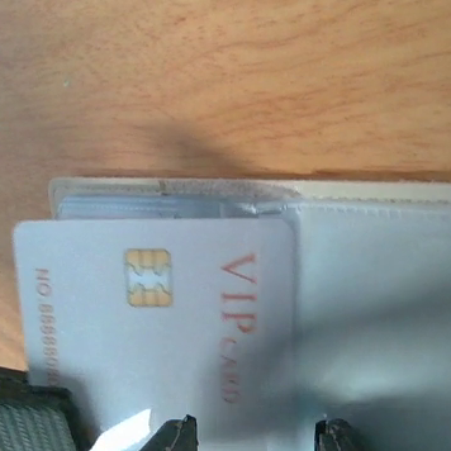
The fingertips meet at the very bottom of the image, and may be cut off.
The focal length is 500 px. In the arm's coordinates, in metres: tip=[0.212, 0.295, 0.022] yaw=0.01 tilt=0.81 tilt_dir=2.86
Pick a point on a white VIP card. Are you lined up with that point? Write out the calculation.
White VIP card: at (160, 318)
Spot straight below the gripper: (270, 438)
Gap right in the image ≈ -0.017 m
Gap up in the image ≈ 0.023 m
Image right, in the arm's axes = (cos(yaw), sin(yaw)) = (cos(0.01), sin(0.01)) = (1.000, 0.010)
Image up, in the arm's axes = (-sin(yaw), cos(yaw)) = (-0.010, 1.000)
Move = gap right × image right + gap up × image up = -0.017 × (1.000, 0.010) + 0.023 × (-0.010, 1.000) = (-0.017, 0.023) m
Goal = tip + move = (0.212, 0.295) + (-0.017, 0.023) = (0.195, 0.318) m
Length of the move = √((-0.017)² + 0.023²) = 0.029 m
Lined up (within 0.02 m)? 0.029 ≥ 0.02, so no
